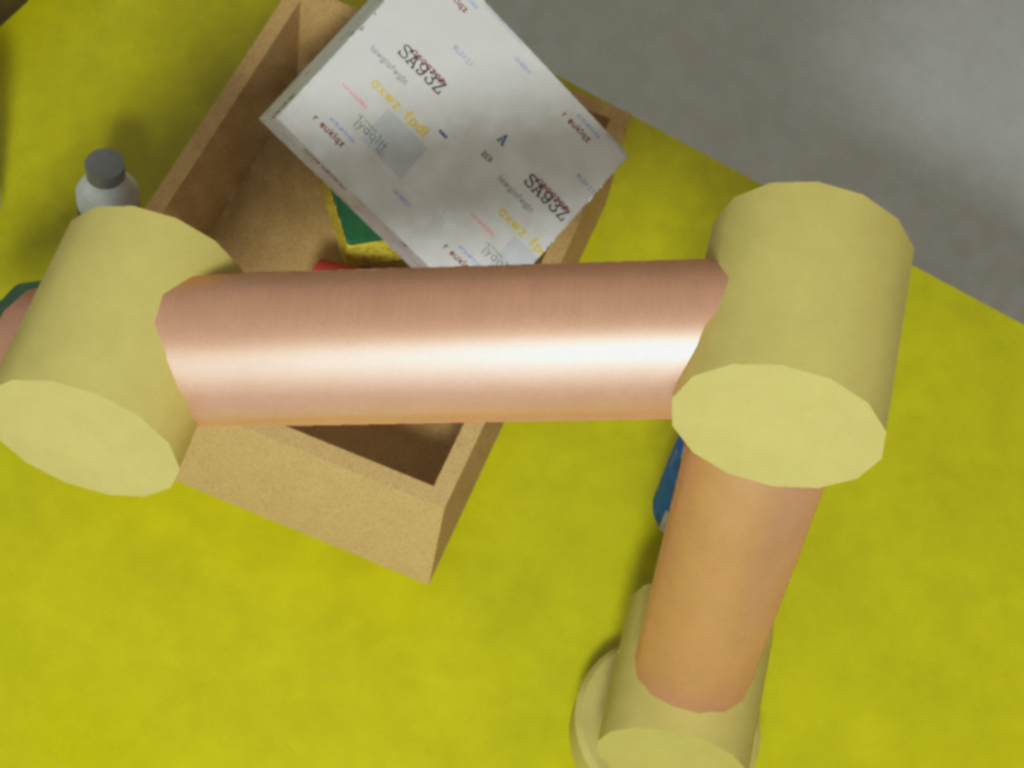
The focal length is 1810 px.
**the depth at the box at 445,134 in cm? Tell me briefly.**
133 centimetres.

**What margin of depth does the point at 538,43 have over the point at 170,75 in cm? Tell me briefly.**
Roughly 103 centimetres farther from the camera.

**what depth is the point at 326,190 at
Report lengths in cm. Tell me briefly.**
Depth: 151 centimetres.

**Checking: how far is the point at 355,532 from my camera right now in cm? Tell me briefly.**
Maybe 133 centimetres.

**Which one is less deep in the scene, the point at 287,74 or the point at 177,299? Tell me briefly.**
Looks like the point at 177,299.

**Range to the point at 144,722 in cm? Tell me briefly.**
I'd estimate 127 centimetres.

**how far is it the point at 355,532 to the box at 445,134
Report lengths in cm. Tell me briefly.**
Straight line: 30 centimetres.

